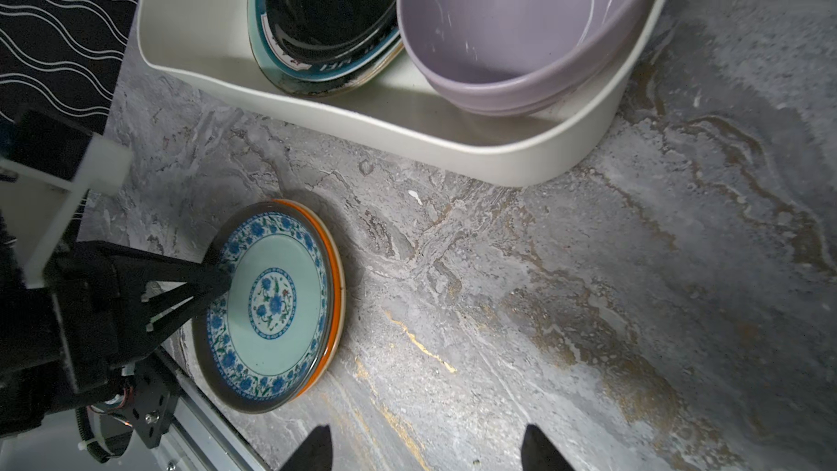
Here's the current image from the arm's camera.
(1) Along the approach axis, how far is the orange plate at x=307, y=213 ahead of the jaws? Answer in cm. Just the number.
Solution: 17.0
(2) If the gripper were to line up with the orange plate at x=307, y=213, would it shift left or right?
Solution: left
